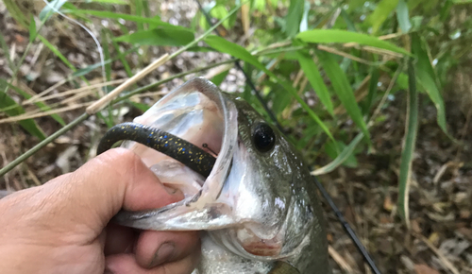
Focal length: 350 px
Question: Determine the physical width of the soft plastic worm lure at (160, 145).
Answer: 0.3 inches.

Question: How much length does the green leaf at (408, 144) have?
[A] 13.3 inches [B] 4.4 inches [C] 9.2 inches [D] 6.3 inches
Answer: [B] 4.4 inches

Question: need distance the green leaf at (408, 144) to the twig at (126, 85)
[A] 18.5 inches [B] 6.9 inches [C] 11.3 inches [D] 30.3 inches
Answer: [B] 6.9 inches

